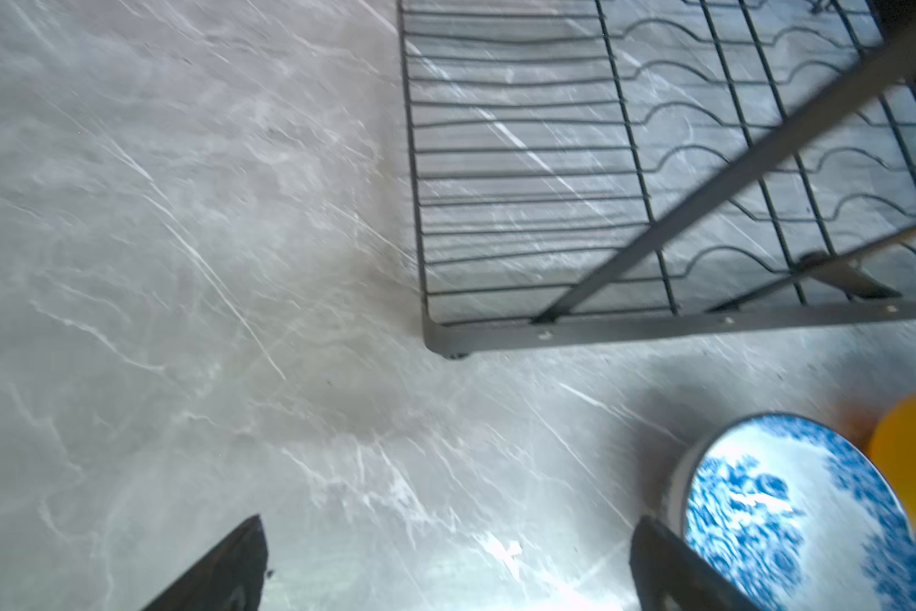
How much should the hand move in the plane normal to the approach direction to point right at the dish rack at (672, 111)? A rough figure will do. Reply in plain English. Go 18 centimetres right and 9 centimetres up.
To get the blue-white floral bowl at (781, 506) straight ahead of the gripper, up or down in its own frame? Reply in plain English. It's down.
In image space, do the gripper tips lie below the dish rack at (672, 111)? Yes.
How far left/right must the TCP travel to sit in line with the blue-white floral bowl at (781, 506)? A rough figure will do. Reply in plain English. Something like 18 centimetres right.
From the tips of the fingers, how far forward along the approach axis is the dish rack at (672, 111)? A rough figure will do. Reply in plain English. That'd be 27 centimetres.
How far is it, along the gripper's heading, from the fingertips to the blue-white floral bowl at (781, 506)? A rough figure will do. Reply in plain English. Still 8 centimetres.
